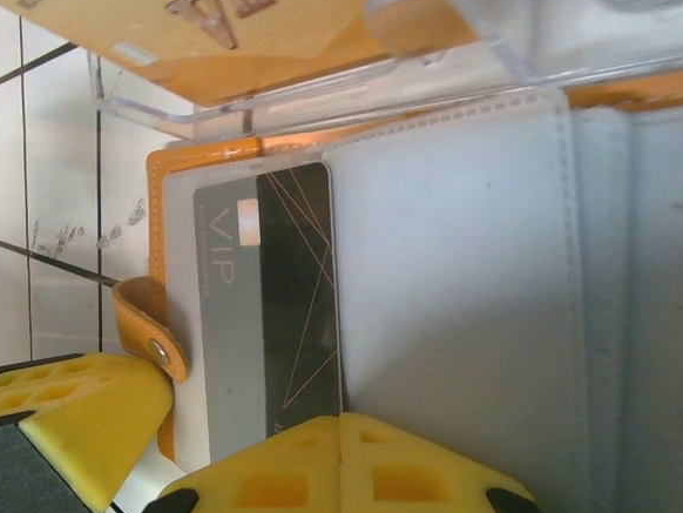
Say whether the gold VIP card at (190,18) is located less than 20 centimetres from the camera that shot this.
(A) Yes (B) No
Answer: (A)
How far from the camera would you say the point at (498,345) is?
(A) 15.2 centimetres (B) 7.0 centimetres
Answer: (B)
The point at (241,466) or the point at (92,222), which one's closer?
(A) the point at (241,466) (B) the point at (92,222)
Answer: (A)
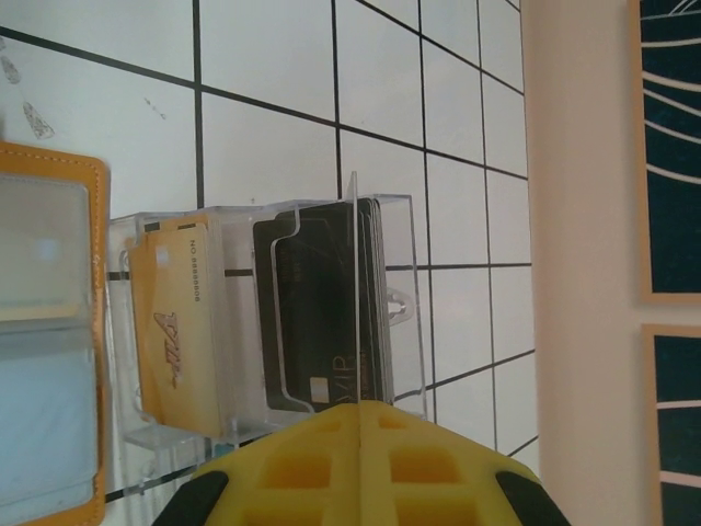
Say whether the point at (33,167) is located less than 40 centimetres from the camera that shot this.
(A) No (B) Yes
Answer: (B)
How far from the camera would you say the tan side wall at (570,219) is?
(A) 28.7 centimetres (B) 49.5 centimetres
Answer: (B)
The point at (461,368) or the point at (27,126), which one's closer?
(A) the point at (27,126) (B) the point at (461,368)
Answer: (A)
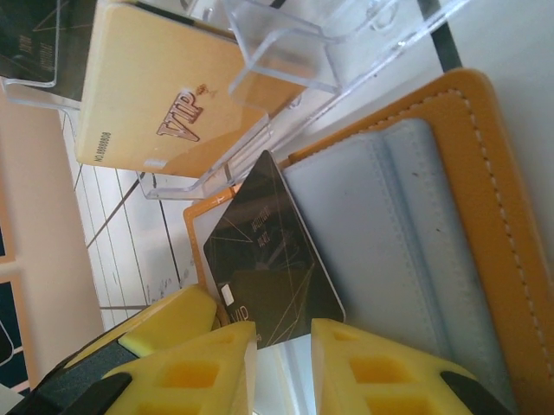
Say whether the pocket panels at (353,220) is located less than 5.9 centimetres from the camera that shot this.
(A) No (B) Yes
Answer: (A)
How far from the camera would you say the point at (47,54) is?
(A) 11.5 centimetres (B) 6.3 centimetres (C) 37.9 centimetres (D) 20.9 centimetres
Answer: (A)
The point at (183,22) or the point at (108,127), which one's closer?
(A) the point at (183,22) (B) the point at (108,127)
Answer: (A)
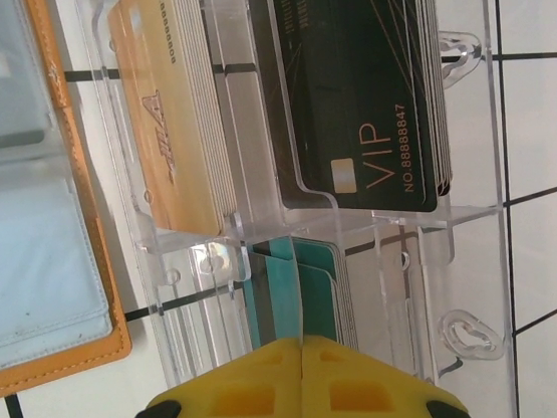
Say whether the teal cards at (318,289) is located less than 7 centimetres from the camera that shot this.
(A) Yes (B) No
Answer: (B)
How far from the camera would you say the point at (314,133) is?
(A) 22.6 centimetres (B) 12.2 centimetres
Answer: (B)
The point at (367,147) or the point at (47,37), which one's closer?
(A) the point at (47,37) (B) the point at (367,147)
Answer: (B)
